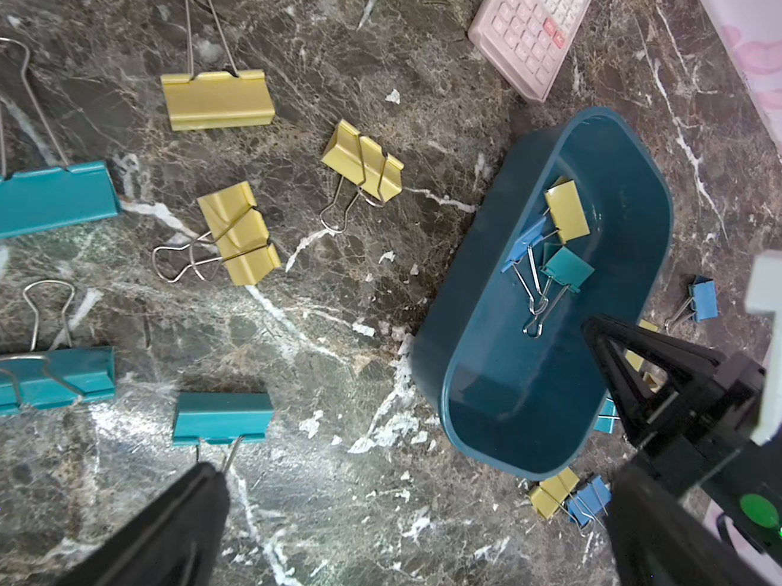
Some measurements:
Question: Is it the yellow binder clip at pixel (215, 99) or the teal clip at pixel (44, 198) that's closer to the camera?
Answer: the teal clip

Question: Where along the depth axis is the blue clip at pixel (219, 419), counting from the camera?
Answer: about 22.8 centimetres

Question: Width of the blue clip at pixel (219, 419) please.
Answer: about 3.0 centimetres

